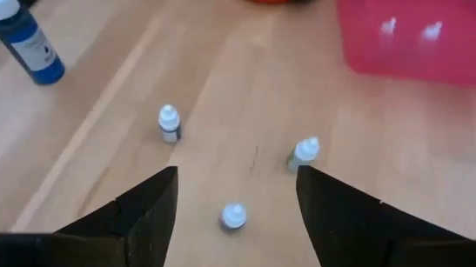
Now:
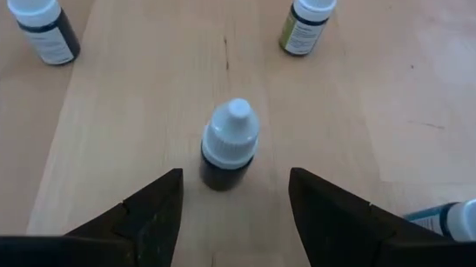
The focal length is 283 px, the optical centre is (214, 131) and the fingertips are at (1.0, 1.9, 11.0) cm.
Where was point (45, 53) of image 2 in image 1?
[166, 137]
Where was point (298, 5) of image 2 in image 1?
[296, 152]
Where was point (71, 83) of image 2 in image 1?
[173, 152]
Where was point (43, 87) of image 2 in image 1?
[160, 153]
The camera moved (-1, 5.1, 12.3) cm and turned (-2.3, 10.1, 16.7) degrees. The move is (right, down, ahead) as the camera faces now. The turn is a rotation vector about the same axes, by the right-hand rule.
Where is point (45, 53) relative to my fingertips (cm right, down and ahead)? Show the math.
Match in image 1: (166, 137)
Lens distortion: small
Without the rotation = (166, 137) rotated by (2.3, -10.1, -16.7) degrees = (116, 147)
Shift in y = 147 − 53 = 94 px
Pixels from centre = 147 − 131 = 16 px
Depth = (focal length × move down − pixels from centre × move ahead) / shift = (283 × 5.1 − 16 × 12.3) / 94 = (1443.3 − 196.8) / 94 = 1246.5 / 94 = 13.3 cm
Right of the camera = (x − centre x) × depth / focal length = (45 − 214) × 13.3 / 283 = -7.9 cm
Down from the camera = (y − centre y) × depth / focal length = (53 − 131) × 13.3 / 283 = -3.7 cm
Offset = (right, down, depth) − fingertips = (-7.9, -3.7, 13.3) − (1.0, 1.9, 11.0) = (-8.9, -5.6, 2.3) cm
Between the fingers? no
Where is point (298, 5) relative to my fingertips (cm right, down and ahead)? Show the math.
Match in image 1: (296, 152)
Lens distortion: small
Without the rotation = (296, 152) rotated by (2.3, -10.1, -16.7) degrees = (245, 124)
Shift in y = 124 − 5 = 119 px
Pixels from centre = 124 − 131 = -7 px
Depth = (focal length × move down − pixels from centre × move ahead) / shift = (283 × 5.1 − (-7) × 12.3) / 119 = (1443.3 − (-86.1)) / 119 = 1529.4 / 119 = 12.9 cm
Right of the camera = (x − centre x) × depth / focal length = (298 − 214) × 12.9 / 283 = 3.8 cm
Down from the camera = (y − centre y) × depth / focal length = (5 − 131) × 12.9 / 283 = -5.7 cm
Offset = (right, down, depth) − fingertips = (3.8, -5.7, 12.9) − (1.0, 1.9, 11.0) = (2.8, -7.6, 1.9) cm
Between the fingers? no
